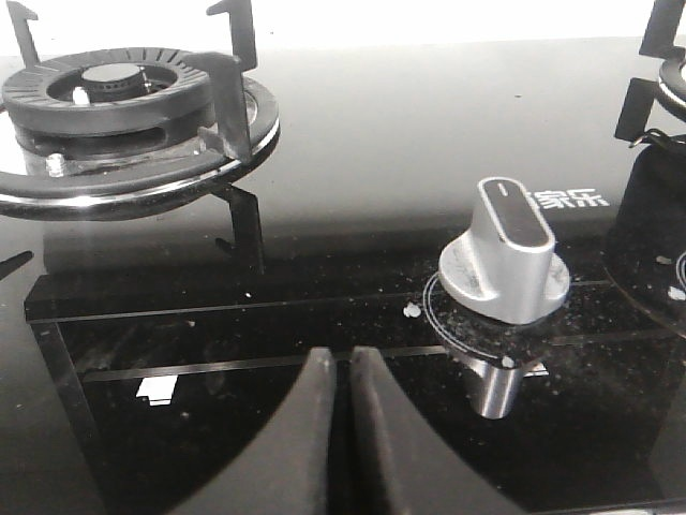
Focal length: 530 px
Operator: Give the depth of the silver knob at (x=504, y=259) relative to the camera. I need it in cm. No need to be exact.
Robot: approximately 16 cm
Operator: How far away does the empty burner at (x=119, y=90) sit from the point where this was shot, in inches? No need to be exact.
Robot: approximately 12 in
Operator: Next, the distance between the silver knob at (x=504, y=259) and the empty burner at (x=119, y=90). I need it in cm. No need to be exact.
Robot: approximately 24 cm
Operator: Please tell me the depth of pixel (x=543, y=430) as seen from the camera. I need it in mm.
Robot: approximately 148 mm
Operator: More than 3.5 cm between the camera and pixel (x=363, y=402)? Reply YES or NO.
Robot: YES
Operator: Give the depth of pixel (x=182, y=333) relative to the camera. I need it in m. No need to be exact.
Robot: approximately 0.19 m
